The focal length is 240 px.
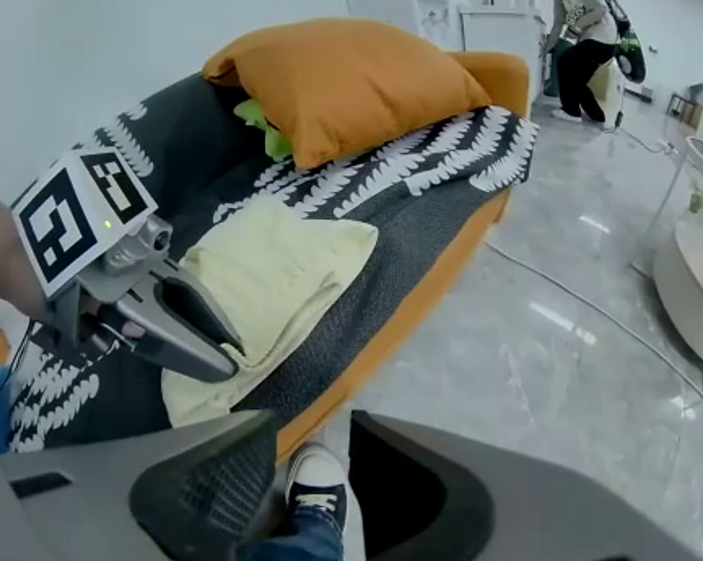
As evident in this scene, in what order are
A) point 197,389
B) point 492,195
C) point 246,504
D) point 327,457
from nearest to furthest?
point 246,504, point 197,389, point 492,195, point 327,457

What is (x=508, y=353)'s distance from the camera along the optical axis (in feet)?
1.766

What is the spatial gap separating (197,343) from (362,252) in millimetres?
177

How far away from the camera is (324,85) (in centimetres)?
28.0

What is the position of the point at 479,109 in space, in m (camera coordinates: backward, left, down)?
(-0.414, -0.256, -0.333)

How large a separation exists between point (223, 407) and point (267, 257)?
162 millimetres

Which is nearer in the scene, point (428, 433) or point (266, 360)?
point (428, 433)

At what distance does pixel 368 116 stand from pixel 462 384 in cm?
54.8

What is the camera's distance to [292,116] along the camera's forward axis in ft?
0.910

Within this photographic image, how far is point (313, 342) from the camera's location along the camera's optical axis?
0.233 meters

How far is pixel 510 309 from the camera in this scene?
1.991ft

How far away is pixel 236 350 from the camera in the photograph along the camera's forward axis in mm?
188

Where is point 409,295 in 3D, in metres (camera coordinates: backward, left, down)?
(-0.278, -0.066, 0.016)

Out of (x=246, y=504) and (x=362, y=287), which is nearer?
(x=246, y=504)

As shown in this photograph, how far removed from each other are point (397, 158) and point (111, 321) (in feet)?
1.333

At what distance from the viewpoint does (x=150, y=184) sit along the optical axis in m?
0.448

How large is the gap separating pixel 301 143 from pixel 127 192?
0.208m

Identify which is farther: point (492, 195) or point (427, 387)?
point (427, 387)

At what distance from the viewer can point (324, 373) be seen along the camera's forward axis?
224 mm

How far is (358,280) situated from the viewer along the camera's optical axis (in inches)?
10.64

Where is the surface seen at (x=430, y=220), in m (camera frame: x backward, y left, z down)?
(-0.326, -0.107, -0.081)

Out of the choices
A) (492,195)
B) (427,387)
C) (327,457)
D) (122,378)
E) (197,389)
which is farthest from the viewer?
(427,387)

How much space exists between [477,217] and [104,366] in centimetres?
60.9
